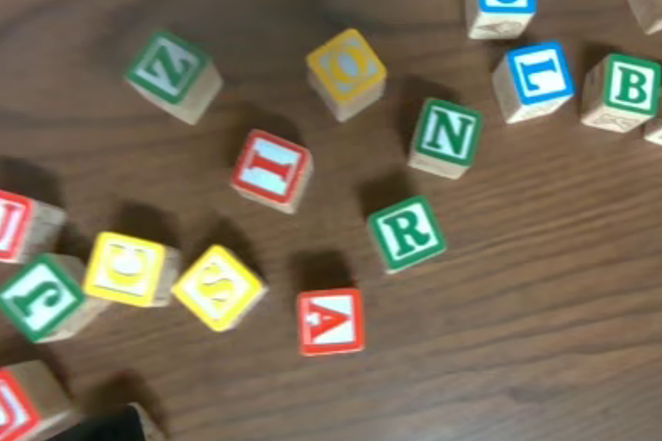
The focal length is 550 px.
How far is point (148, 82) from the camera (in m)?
0.259
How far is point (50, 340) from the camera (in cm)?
25.2
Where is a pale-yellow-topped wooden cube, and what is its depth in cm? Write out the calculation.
Location: (347, 72)
Edge pixels: (319, 93), (375, 55)
Apparent size = √((375 - 319)² + (93 - 55)²) = 68 px
Actual size ≈ 3.4 cm
Depth = focal length × actual size / apparent size = 550 × 3.4 / 68 = 27.5 cm
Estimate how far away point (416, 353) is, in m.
0.292
